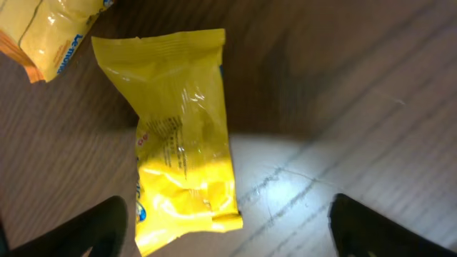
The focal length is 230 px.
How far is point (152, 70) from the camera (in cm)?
11.4
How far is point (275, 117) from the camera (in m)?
0.137
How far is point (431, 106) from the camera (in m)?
0.128
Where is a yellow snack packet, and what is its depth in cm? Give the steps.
Location: (161, 68)
Edge pixels: (158, 37), (177, 236)
Size in the image = √((177 - 158)² + (236 - 37)²) = 200 px
Actual size ≈ 10.9 cm
Distance from the camera = focal length · actual size / size in the image = 230 · 10.9 / 200 = 12.5 cm
